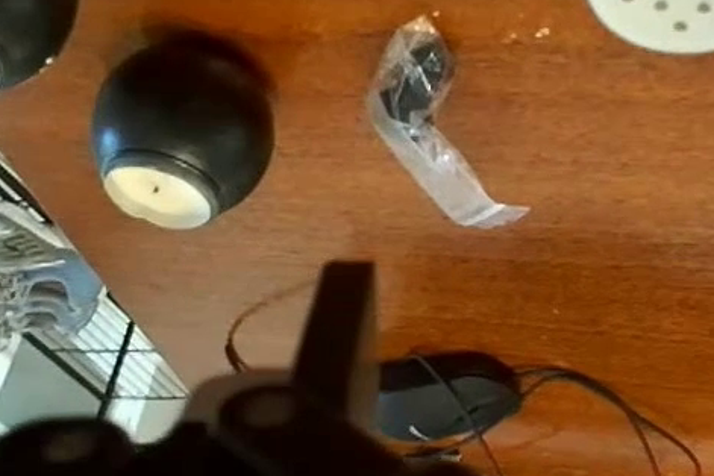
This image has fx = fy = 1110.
Would panning the wrist camera slightly right bring the round black vessel nearer the image centre? Answer: No.
If one person said the round black vessel is left of the corded black mouse and another said the corded black mouse is left of the round black vessel, which claim would be right, the first claim or the second claim? Answer: The first claim.
Suppose we store range-from-camera for the corded black mouse and the round black vessel. Which gets the maximum of the two ranges, the corded black mouse or the round black vessel? Answer: The corded black mouse.
Assuming identical actual sizes, which would cover more pixels: the round black vessel or the corded black mouse? Answer: The round black vessel.
